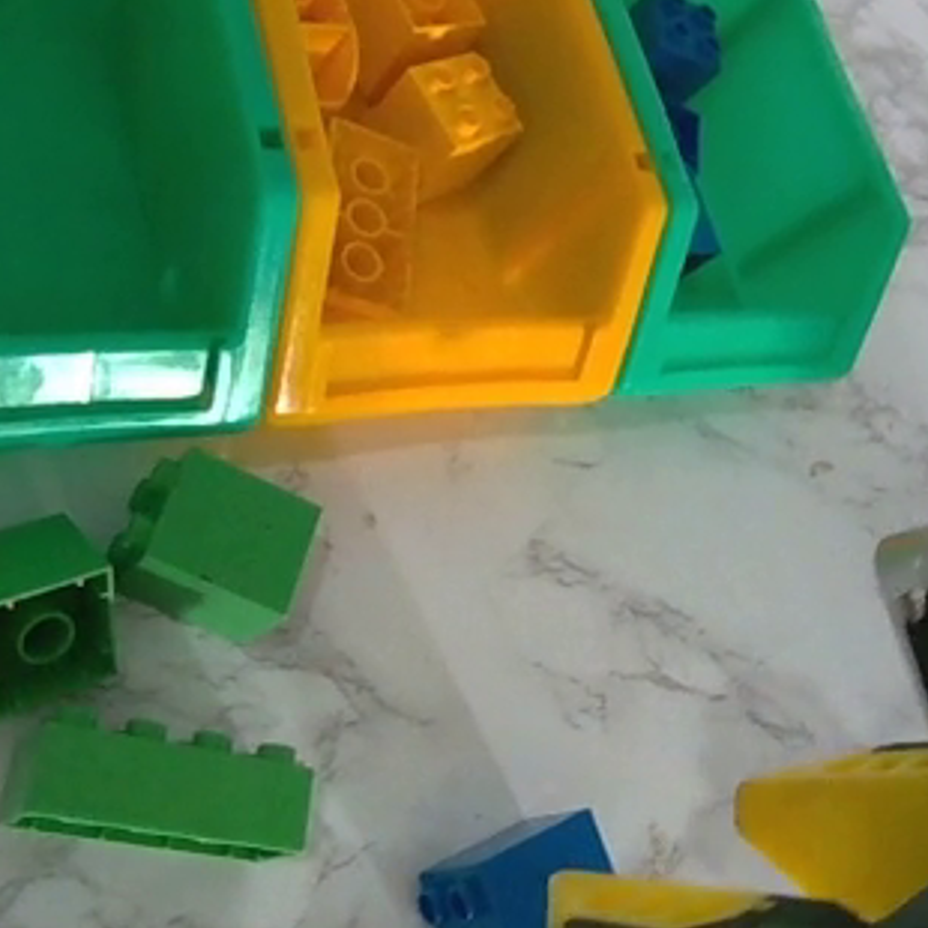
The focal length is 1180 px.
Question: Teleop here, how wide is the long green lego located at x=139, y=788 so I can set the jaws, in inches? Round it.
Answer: The long green lego located at x=139, y=788: about 1 inch.

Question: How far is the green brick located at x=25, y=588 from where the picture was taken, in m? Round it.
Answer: The camera is 0.26 meters from the green brick located at x=25, y=588.

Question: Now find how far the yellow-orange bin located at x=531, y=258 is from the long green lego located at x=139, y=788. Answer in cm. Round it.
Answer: Estimated: 20 centimeters.

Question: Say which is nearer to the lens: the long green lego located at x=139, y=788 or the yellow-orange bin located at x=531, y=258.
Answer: It's the long green lego.

